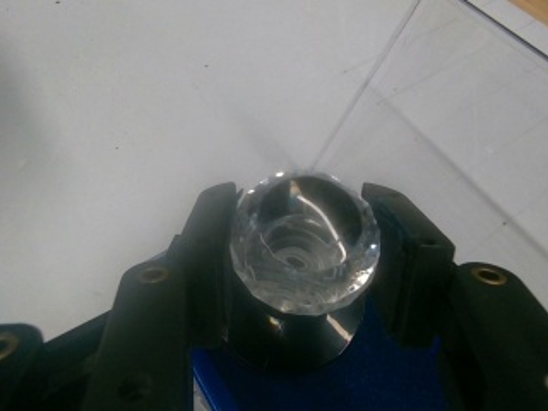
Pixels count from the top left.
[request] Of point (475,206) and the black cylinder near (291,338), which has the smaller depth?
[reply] The black cylinder near (291,338)
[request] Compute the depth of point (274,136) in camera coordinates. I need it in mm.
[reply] Approximately 196 millimeters
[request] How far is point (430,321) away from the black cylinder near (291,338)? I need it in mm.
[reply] Approximately 33 millimeters
